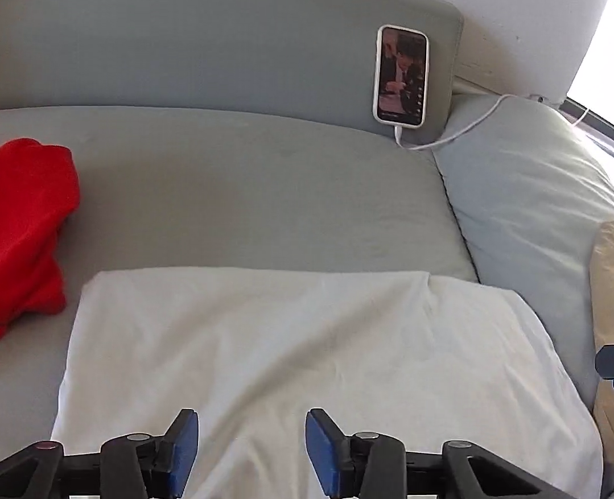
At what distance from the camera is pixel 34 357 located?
9.36 inches

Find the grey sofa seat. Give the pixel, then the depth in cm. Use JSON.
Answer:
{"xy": [253, 190], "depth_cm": 43.8}

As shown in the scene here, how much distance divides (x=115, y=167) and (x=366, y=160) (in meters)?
0.307

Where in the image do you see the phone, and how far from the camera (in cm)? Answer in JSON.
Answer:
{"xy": [402, 76], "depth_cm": 59.3}

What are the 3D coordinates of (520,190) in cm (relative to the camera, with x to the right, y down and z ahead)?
(27.9, -8.5, 49.9)

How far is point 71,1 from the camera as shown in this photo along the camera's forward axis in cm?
49.8

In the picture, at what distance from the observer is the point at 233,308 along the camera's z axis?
311 mm

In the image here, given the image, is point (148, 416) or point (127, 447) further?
point (148, 416)

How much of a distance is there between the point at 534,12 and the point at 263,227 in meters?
0.719

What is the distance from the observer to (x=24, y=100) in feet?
1.762

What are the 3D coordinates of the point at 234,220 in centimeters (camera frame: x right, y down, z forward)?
(-6.8, -2.8, 39.5)

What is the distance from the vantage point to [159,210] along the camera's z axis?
15.10 inches

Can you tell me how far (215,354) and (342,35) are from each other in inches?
20.09

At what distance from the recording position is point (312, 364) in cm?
28.8

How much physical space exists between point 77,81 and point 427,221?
539 millimetres

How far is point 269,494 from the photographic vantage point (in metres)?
0.206

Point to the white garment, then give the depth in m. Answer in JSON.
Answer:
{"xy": [310, 373], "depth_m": 0.281}

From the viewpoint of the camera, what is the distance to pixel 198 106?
0.589 meters

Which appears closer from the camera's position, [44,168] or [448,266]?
[44,168]

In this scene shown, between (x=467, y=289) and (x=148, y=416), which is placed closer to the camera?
(x=148, y=416)
